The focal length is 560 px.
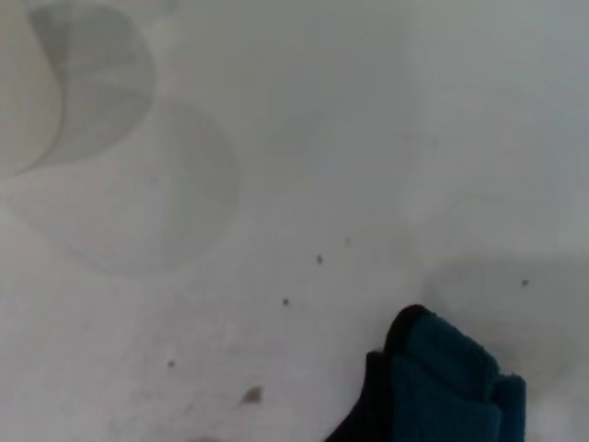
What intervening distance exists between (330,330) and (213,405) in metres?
0.053

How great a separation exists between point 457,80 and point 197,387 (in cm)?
17.5

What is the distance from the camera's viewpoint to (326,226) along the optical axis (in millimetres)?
234

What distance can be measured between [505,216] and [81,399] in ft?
0.605

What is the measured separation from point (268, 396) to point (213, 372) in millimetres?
23

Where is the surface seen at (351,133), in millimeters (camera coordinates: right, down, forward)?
(22, -40, 247)

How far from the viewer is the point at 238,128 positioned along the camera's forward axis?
244mm

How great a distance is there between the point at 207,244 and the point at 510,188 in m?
0.132

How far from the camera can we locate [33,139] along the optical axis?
0.224 m

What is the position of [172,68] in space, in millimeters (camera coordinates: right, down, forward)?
(-58, -69, 251)

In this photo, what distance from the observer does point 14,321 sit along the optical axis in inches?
8.49

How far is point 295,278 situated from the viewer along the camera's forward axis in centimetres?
22.6

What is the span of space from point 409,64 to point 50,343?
19.3 centimetres

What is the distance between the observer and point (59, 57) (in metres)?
0.250

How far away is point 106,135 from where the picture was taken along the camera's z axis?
9.45 inches

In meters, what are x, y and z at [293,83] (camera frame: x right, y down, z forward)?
(-0.003, -0.063, 0.252)

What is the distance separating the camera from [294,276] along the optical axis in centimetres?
22.6

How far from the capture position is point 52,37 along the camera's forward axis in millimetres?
253
